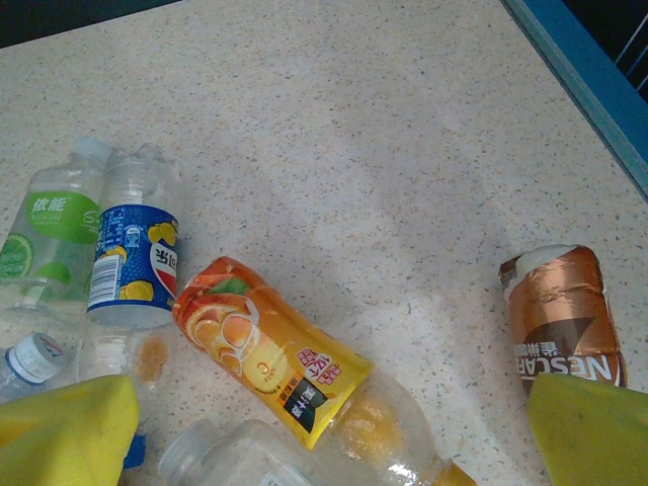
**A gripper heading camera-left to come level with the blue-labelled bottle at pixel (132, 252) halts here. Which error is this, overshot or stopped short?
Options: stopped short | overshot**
stopped short

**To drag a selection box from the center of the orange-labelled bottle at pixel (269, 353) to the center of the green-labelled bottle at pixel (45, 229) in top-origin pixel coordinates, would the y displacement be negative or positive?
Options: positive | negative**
negative

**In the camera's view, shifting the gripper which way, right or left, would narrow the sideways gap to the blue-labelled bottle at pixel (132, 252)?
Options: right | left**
left

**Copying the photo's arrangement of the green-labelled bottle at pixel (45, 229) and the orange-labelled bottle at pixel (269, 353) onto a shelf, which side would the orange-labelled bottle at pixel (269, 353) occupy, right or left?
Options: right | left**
right

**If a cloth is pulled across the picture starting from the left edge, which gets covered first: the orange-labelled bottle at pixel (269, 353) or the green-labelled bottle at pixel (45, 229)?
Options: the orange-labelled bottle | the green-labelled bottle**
the green-labelled bottle

